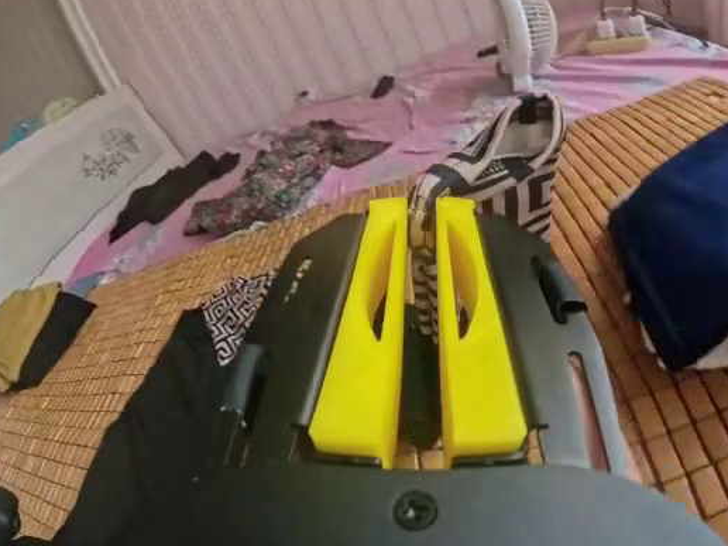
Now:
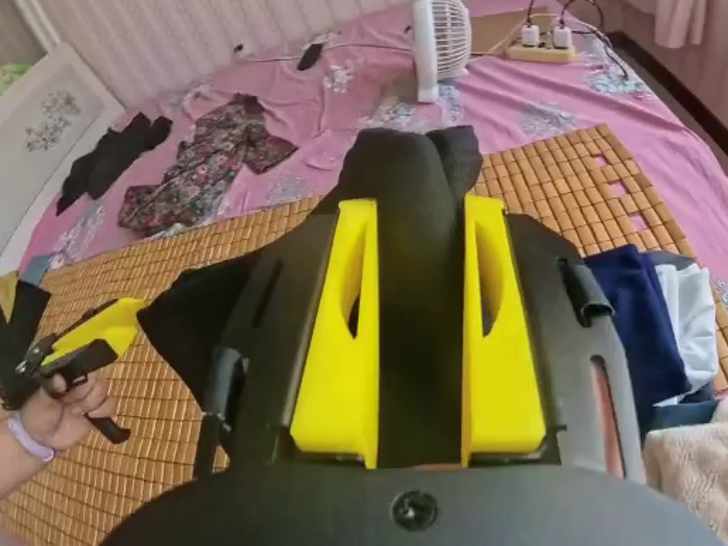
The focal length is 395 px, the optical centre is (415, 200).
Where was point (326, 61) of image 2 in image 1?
[401, 86]
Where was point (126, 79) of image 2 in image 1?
[187, 127]
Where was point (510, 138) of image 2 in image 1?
[617, 100]
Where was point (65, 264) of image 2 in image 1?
[117, 278]
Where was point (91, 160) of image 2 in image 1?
[150, 191]
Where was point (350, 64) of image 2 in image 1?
[427, 84]
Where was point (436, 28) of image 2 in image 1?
[526, 17]
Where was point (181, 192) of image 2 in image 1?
[265, 185]
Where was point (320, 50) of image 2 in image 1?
[393, 80]
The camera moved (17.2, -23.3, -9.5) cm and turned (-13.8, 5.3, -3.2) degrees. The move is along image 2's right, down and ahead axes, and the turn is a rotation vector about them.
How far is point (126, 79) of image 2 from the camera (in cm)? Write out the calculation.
Same point in image 1: (187, 127)
Lens distortion: too large to triangulate
Depth ≈ 161.8 cm
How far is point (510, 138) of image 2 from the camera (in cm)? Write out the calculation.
Same point in image 1: (617, 100)
Lens distortion: too large to triangulate
Depth ≈ 80.2 cm
